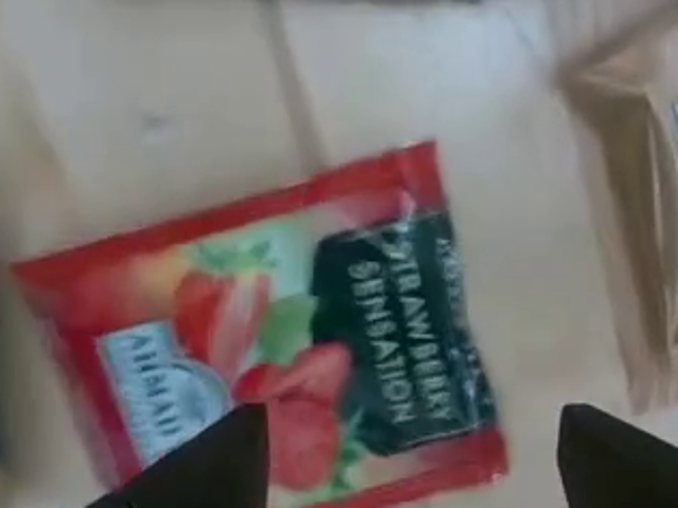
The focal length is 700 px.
Find the distance between the spot at pixel 462,384 and the camera.
Answer:
12.9 cm
i need the depth for the spot at pixel 43,262
Answer:
12.1 cm
Between the spot at pixel 24,185 and the spot at pixel 591,444, which is further from where the shot was taken?
Answer:
The spot at pixel 24,185
Give the depth of the spot at pixel 481,468 relative to the camera.
Answer:
13.2 cm
the depth at the spot at pixel 419,487?
Answer:
13.2 cm
Depth reading at the spot at pixel 428,219?
Answer:
12.4 cm
